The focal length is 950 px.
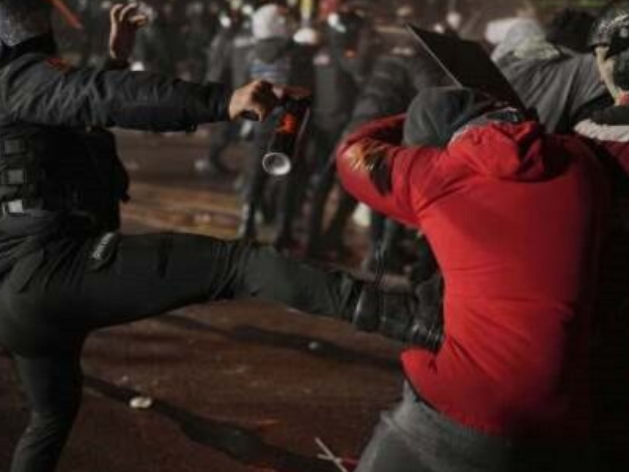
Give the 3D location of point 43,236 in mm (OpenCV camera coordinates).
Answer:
(-874, 3, 3021)

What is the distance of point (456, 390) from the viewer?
223 centimetres

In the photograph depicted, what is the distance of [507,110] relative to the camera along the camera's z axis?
2406 mm

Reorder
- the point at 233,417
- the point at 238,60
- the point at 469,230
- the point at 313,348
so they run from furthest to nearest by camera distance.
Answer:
the point at 238,60
the point at 313,348
the point at 233,417
the point at 469,230

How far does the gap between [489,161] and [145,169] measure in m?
10.7

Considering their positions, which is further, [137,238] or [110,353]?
[110,353]

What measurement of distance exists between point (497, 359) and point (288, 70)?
6.62 meters

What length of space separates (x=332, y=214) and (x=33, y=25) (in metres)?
6.67

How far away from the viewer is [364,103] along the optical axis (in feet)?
25.7

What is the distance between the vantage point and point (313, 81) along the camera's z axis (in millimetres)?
8946

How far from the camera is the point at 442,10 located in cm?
2731

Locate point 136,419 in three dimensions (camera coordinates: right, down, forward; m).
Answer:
(-0.92, 0.94, 4.84)

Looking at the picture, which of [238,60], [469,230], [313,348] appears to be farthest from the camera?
[238,60]

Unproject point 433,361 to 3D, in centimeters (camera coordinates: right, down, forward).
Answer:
(29, 31, 234)

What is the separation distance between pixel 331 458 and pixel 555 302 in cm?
258

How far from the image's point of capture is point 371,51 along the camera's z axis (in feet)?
30.7

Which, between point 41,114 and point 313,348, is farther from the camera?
point 313,348

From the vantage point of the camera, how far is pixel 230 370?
562cm

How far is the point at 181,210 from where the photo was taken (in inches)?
394

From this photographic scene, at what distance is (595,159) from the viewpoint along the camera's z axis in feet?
7.44

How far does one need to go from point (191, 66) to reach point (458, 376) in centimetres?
1800

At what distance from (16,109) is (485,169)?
1.57 m

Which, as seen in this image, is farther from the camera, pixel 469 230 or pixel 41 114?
pixel 41 114
